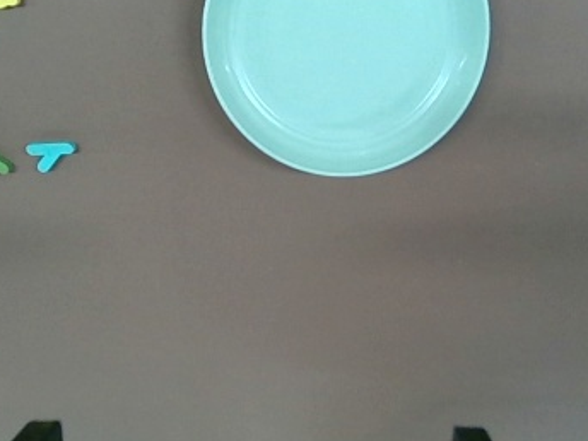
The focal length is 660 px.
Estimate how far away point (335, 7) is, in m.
0.469
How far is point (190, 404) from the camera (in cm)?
58.5
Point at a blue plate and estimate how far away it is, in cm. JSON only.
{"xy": [346, 7], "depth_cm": 47.0}
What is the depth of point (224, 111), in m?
0.496
